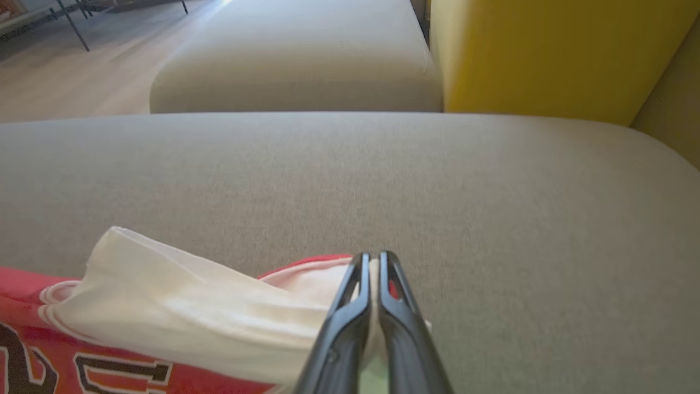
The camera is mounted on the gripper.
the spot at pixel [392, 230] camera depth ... 9.9 inches.
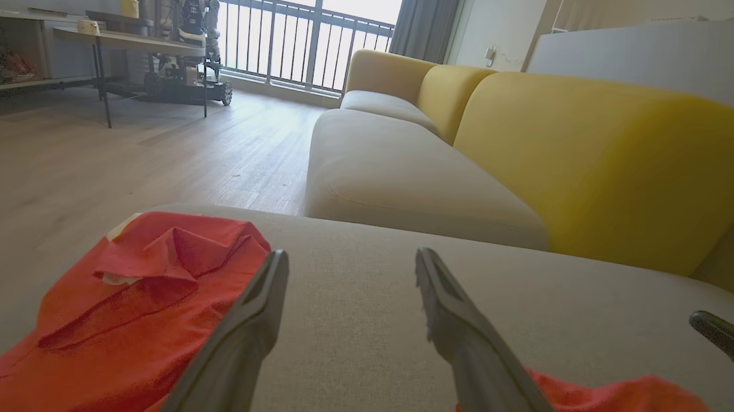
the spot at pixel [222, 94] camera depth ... 95.5 inches.
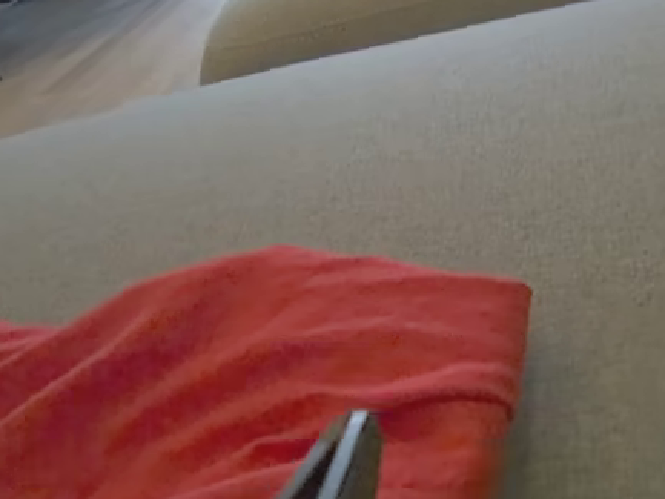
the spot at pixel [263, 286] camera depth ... 7.9 inches.
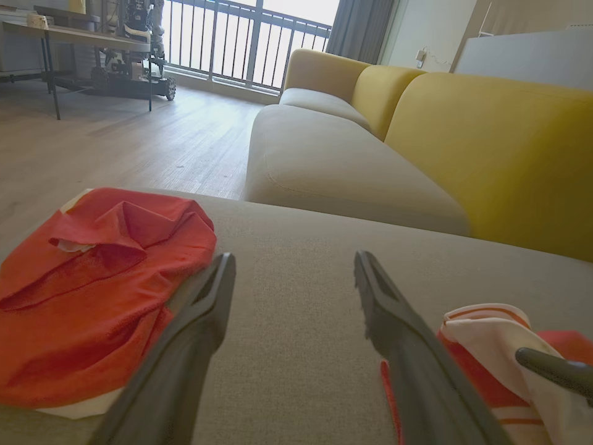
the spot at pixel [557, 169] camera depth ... 25.3 inches.
